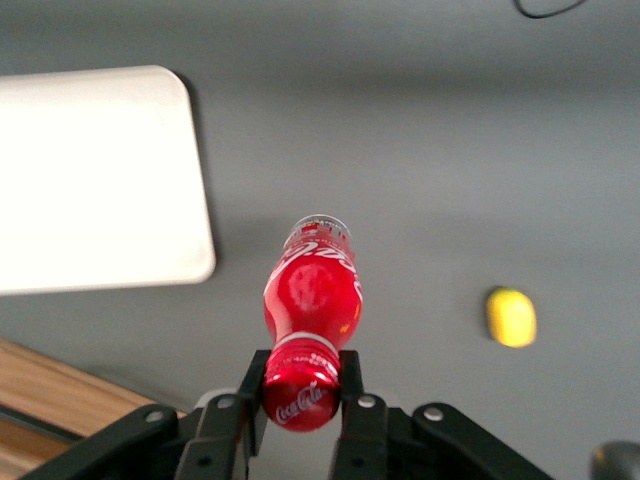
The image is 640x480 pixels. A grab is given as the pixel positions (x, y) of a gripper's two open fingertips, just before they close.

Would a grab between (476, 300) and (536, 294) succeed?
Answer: Yes

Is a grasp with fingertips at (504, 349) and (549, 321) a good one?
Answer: No

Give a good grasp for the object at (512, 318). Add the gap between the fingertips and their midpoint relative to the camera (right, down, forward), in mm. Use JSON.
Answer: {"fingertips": [[485, 329], [528, 296]], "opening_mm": 72, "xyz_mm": [246, 98, 518]}

